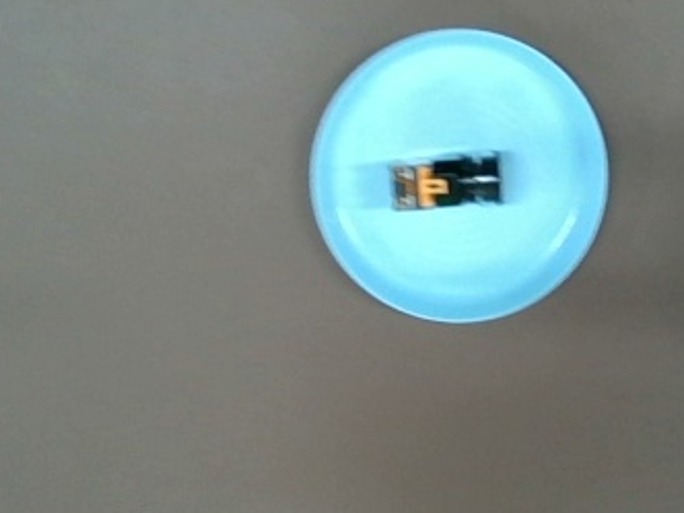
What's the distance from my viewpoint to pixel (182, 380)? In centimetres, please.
56.7 cm, roughly.
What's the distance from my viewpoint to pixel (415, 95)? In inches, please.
Approximately 20.0 in.
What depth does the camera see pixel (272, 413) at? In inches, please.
That's 22.3 in.
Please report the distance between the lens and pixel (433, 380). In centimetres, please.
It's roughly 55.1 cm from the lens.
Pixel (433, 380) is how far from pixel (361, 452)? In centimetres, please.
It's about 7.4 cm.
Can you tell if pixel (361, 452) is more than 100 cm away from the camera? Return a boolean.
false
